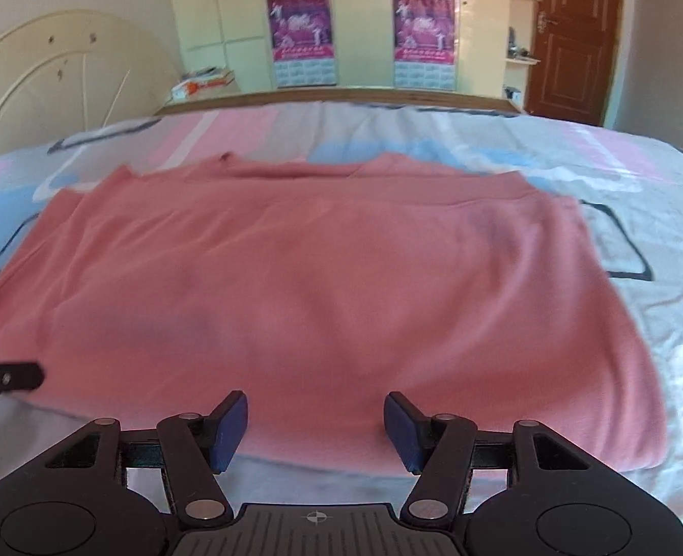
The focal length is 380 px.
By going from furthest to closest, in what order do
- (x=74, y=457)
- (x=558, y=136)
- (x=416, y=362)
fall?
(x=558, y=136) → (x=416, y=362) → (x=74, y=457)

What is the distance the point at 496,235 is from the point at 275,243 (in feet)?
0.527

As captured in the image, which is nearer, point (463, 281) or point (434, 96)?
point (463, 281)

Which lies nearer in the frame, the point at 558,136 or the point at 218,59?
the point at 558,136

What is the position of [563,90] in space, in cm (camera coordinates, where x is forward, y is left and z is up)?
(248.3, -185.1, 158.0)

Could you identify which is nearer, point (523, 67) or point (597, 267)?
point (597, 267)

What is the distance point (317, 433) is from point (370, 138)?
33.4cm

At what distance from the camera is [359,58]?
211.8cm

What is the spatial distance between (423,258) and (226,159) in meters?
0.241

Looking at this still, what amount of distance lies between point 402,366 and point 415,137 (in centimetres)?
30.2

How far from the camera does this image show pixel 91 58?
1197 millimetres

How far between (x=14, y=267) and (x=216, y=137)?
11.47 inches

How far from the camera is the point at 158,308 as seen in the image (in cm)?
22.4

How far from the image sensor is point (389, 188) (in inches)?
12.32

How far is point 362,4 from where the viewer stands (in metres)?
1.875

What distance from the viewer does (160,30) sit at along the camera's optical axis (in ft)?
5.744

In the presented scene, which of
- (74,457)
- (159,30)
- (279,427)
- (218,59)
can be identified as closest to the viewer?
(74,457)

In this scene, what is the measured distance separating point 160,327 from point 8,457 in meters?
0.136

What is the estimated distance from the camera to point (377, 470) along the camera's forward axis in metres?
0.151

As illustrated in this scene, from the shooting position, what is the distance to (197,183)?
13.27 inches

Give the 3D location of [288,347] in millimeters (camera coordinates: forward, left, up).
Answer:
(202, 28, -37)

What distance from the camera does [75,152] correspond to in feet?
1.618

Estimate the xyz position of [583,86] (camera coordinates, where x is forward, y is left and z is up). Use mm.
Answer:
(2424, -2054, 1646)
